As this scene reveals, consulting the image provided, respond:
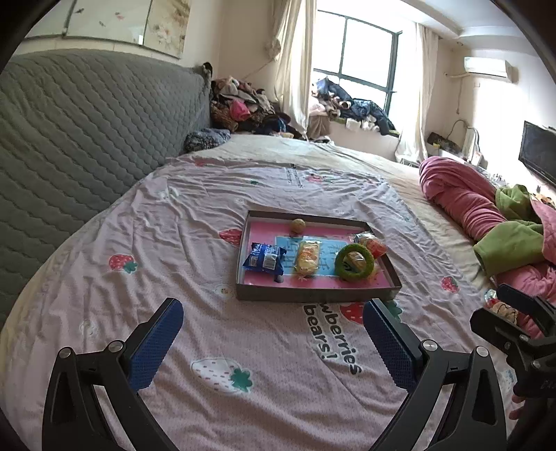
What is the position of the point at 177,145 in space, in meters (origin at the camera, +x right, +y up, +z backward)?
(-0.533, 0.508, -1.018)

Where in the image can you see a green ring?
[354,262]

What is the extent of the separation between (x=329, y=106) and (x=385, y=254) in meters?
2.645

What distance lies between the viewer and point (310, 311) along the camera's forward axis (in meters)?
0.338

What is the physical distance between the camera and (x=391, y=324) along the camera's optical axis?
0.083 meters

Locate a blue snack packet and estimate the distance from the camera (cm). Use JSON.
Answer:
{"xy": [266, 261], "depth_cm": 38.1}

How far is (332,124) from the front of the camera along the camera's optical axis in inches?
97.66

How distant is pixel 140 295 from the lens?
29.9 centimetres

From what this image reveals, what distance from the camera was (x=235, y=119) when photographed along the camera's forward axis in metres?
1.551

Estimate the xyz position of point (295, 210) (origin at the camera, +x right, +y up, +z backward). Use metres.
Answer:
(0.057, 0.074, -0.579)

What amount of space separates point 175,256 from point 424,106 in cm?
329.2

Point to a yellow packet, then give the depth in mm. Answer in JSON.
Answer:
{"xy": [307, 256], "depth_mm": 399}

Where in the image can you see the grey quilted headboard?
[87, 138]

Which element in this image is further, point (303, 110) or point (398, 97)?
point (398, 97)

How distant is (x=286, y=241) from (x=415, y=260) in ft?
1.109

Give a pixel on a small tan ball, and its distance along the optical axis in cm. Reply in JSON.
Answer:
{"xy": [298, 225], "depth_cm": 49.2}

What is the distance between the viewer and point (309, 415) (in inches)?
7.44

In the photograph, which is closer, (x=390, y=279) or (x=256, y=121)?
(x=390, y=279)

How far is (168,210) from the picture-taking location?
1.711 ft

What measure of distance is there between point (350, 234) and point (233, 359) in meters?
0.405

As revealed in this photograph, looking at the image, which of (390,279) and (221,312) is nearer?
(221,312)

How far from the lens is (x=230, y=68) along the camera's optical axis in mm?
1984

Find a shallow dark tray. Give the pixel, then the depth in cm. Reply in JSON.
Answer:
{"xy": [312, 295], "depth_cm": 34.2}
